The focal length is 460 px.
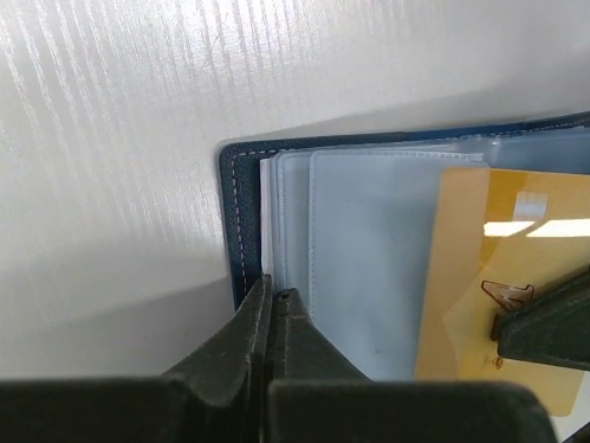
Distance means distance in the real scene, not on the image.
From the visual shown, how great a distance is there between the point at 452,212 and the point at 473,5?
8.1cm

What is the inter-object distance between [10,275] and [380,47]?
0.128m

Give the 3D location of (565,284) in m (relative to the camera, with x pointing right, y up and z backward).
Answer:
(0.080, -0.019, -0.134)

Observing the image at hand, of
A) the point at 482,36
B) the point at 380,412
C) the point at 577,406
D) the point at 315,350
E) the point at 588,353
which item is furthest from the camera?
the point at 577,406

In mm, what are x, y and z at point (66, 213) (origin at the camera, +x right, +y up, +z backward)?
(-60, 2, -122)

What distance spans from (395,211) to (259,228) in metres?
0.046

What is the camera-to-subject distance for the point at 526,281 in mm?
139

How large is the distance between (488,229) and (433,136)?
4.5cm

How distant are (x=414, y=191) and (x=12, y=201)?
116mm

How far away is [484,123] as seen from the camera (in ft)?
0.597

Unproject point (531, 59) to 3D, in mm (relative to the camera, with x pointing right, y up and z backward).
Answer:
(95, 65, -186)

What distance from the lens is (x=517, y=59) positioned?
0.599ft

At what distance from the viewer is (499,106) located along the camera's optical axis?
0.184m

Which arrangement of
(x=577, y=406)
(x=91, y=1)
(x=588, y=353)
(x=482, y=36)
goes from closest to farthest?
(x=91, y=1), (x=588, y=353), (x=482, y=36), (x=577, y=406)

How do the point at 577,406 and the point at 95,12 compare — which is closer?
the point at 95,12

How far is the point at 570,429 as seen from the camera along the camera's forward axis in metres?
0.272

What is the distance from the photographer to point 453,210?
141mm

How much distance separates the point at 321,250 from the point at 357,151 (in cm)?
3.4

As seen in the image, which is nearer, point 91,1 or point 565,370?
point 91,1

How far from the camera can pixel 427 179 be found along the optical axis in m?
0.152

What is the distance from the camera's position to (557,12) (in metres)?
0.187

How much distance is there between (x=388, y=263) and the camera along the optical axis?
0.159m

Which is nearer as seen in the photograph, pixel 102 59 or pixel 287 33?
pixel 102 59
